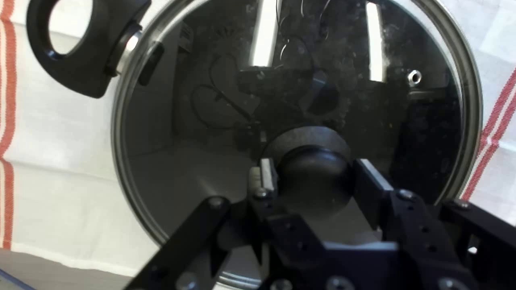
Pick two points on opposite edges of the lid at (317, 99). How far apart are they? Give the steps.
True size ≈ 25.2 cm
Opposite edges: (113, 129), (477, 76)
Size in pixels = √((477 − 113)² + (129 − 76)²) = 368 px
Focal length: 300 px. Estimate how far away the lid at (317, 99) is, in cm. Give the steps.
Depth = focal length × true size / size in pixels = 300 × 25.2 / 368 = 20.5 cm
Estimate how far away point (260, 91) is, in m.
0.20
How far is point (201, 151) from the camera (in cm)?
21.1
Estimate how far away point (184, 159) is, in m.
0.21
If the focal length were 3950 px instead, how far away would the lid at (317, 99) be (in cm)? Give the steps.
Depth = focal length × true size / size in pixels = 3950 × 25.2 / 368 = 270.5 cm
